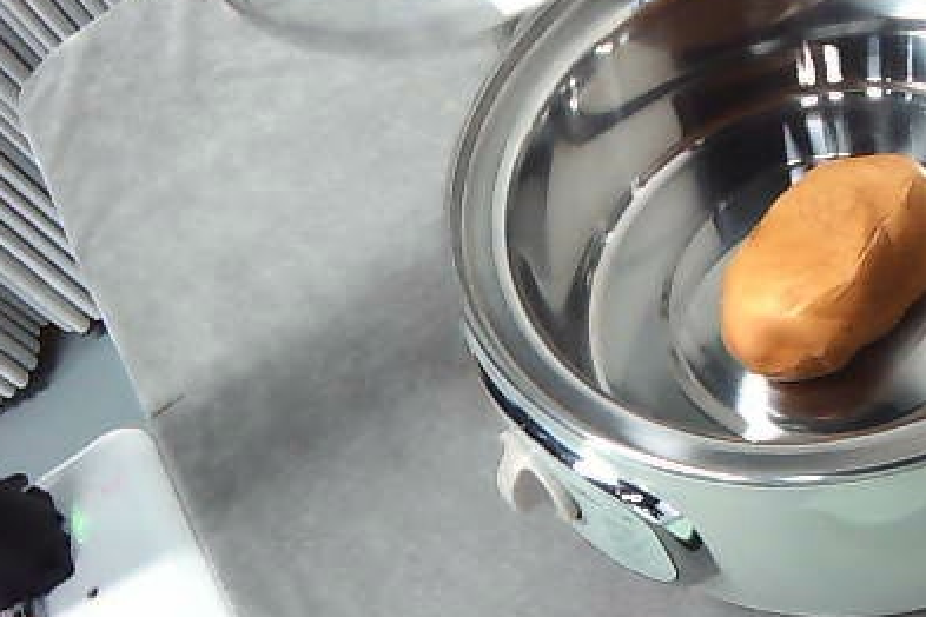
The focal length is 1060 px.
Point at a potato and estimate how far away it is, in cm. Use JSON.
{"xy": [839, 257], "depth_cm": 34.7}
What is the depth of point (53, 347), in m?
1.657
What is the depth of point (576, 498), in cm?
34.2
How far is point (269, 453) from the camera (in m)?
0.507
